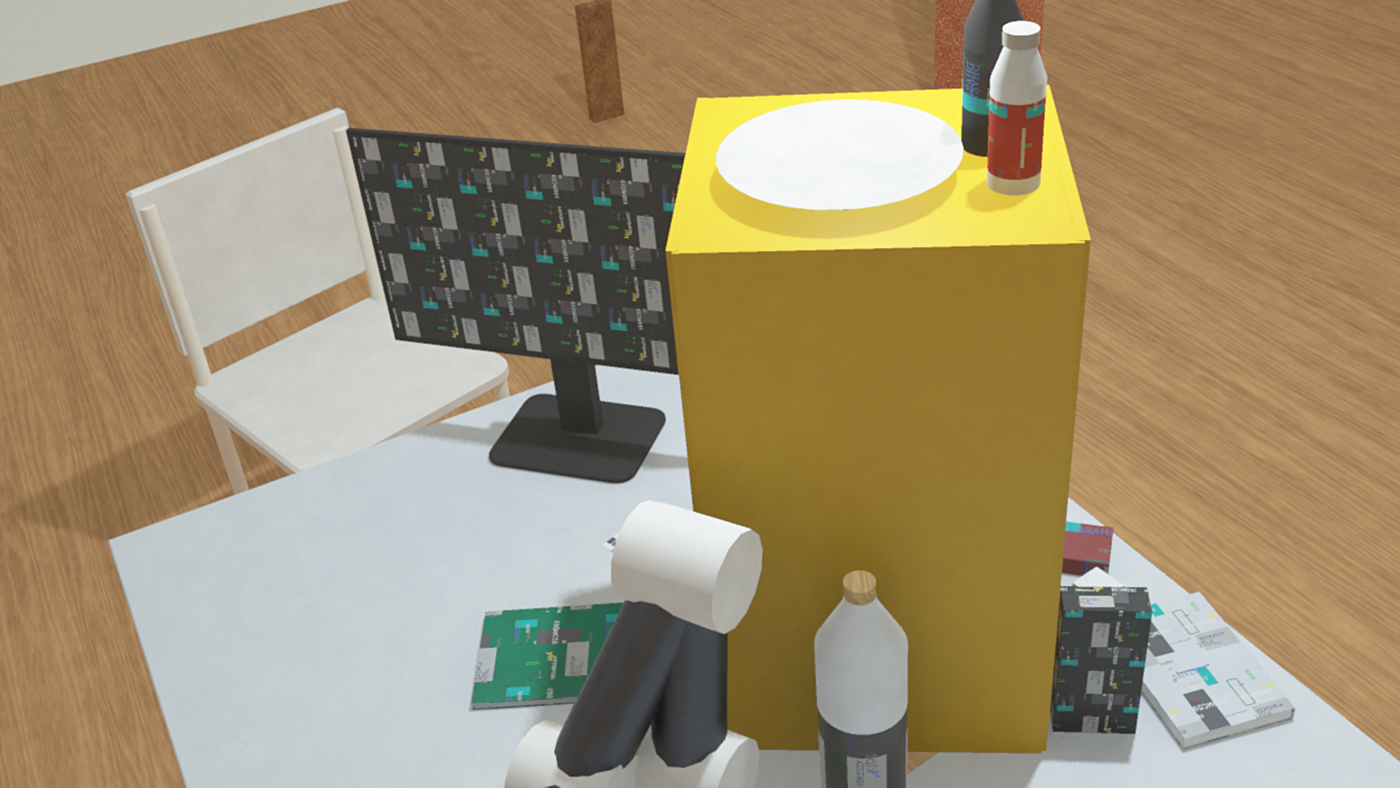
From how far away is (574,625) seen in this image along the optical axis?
1.746 m

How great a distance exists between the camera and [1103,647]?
149.0 cm

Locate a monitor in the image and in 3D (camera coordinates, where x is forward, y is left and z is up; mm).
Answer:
(532, 276), at (1922, 221, 155)

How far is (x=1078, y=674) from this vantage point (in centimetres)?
151.6

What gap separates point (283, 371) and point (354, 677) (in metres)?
1.077

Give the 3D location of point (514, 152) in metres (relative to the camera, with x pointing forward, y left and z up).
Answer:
(1.818, 0.232, 0.301)

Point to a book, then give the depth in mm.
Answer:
(1206, 676), 1593 mm

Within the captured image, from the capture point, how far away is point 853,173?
131.5 cm

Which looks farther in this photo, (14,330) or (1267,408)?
(14,330)

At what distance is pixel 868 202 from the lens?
4.132 feet

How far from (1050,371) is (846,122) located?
0.313m

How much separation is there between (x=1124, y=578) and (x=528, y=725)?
0.730m

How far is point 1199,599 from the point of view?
1690 millimetres

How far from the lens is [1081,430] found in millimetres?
3085

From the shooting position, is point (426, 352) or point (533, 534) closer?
point (533, 534)

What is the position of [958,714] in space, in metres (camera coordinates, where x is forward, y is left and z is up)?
(1.523, -0.270, -0.335)

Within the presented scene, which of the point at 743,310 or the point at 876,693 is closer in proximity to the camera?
the point at 743,310

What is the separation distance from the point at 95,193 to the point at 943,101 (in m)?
3.647

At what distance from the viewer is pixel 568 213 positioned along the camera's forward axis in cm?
184.5
